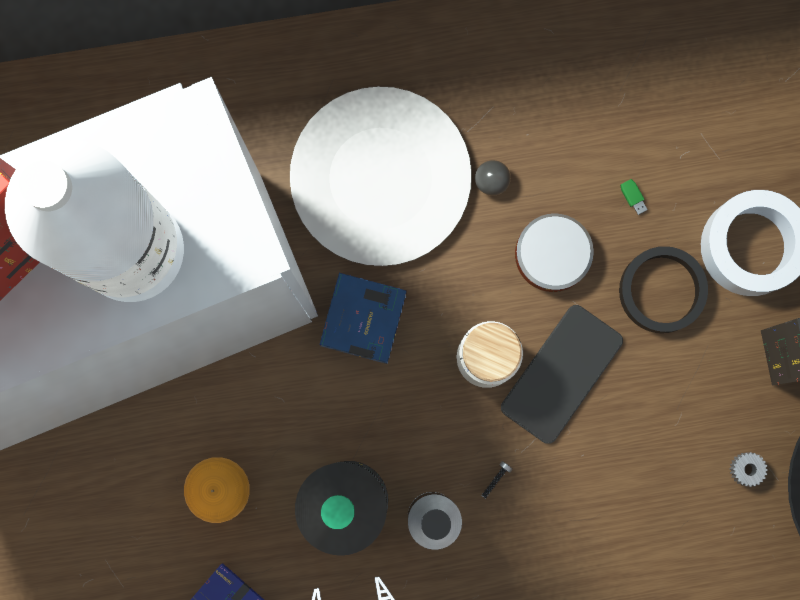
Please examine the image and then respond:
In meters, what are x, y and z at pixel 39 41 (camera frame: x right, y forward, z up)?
(-0.399, 1.660, 0.286)

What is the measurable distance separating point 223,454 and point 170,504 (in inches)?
3.16

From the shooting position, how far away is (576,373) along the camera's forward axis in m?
1.672

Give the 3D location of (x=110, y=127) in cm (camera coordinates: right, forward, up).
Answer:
(-24.2, 125.7, 14.4)

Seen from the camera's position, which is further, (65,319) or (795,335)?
(795,335)

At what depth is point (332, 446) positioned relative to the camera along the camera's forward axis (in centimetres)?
167.2

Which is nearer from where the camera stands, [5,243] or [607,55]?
[5,243]

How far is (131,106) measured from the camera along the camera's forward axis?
127.9 cm

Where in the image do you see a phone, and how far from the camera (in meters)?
[562,374], 1.672 meters

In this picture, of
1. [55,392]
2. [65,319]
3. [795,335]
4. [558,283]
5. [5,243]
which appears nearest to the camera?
[5,243]

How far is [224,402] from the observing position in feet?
5.499

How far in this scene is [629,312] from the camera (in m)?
1.665

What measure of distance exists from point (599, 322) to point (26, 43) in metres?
0.707

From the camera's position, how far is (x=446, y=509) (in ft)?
5.011

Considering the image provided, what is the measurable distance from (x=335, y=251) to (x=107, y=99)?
0.316m

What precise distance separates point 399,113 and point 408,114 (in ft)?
0.034

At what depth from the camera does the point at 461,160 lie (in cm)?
168.6

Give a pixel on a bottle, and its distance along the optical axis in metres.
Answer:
[434,520], 1.498 metres

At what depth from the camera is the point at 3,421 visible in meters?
1.431
